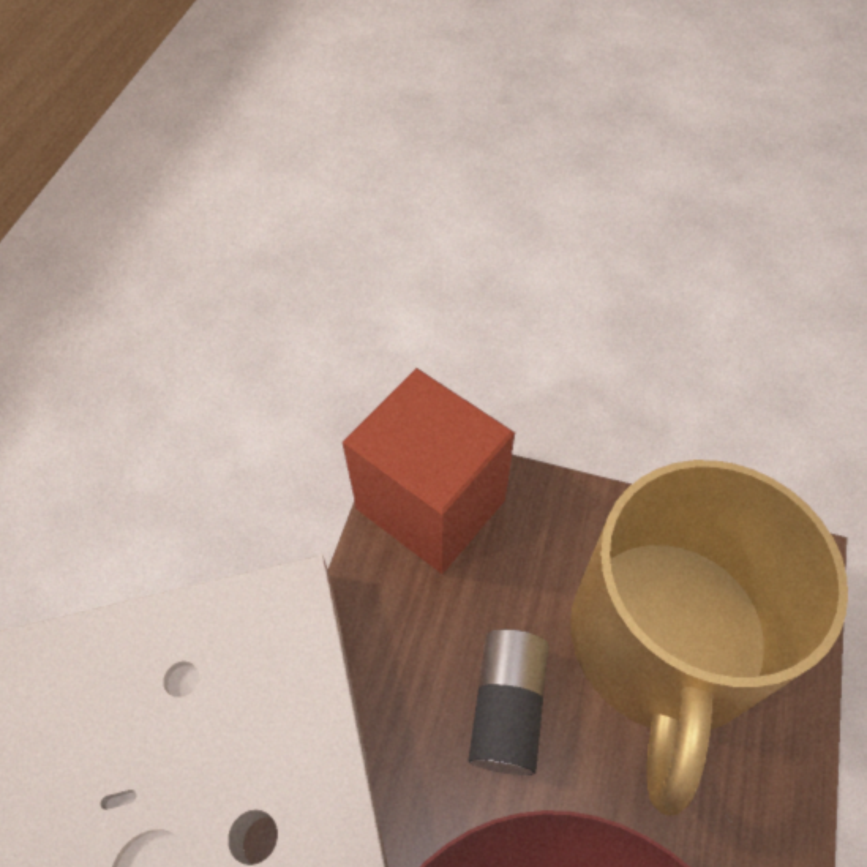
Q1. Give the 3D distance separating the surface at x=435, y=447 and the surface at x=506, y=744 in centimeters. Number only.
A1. 11.5

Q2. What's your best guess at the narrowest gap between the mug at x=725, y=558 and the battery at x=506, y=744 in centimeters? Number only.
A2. 1.3

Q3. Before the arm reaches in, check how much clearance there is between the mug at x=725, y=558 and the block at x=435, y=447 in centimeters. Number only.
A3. 5.0

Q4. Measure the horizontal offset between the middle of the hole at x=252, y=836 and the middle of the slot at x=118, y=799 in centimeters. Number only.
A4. 5.2

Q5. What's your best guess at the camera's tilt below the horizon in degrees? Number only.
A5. 59

